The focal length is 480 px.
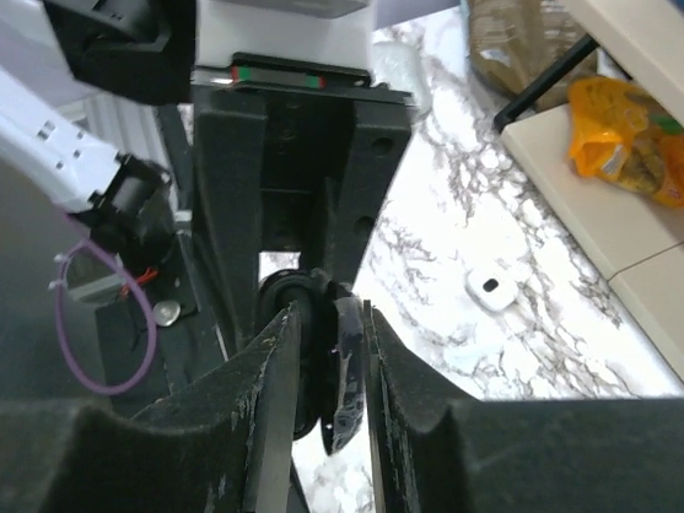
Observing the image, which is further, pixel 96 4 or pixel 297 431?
pixel 96 4

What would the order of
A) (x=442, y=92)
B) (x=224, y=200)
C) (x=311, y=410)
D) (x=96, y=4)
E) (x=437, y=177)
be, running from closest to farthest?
(x=224, y=200) < (x=311, y=410) < (x=96, y=4) < (x=437, y=177) < (x=442, y=92)

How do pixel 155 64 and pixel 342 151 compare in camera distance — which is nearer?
pixel 342 151

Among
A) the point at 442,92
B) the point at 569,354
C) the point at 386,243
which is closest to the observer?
the point at 569,354

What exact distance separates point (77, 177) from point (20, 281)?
0.23 metres

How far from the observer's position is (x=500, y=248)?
57.0 cm

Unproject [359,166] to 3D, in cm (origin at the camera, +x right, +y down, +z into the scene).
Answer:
(0.6, -3.1, 16.6)

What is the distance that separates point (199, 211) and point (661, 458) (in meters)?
0.18

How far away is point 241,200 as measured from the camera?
0.16 metres

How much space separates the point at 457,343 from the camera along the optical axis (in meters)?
0.52

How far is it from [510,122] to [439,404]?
623 mm

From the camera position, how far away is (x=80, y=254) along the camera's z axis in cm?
58.6

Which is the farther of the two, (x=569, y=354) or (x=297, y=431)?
(x=569, y=354)

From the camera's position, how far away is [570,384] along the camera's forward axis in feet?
1.63

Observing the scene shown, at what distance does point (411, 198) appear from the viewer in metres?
0.61

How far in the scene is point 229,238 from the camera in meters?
0.17

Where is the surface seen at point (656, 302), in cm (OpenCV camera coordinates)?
(33.7, 4.9, 50.6)

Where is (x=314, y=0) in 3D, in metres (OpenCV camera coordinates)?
(-0.007, -0.062, 0.116)

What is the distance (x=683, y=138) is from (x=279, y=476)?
608 millimetres

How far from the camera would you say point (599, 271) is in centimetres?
54.4

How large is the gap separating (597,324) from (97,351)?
0.55 m

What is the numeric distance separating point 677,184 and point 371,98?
0.53 m

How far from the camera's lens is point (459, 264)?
0.56m
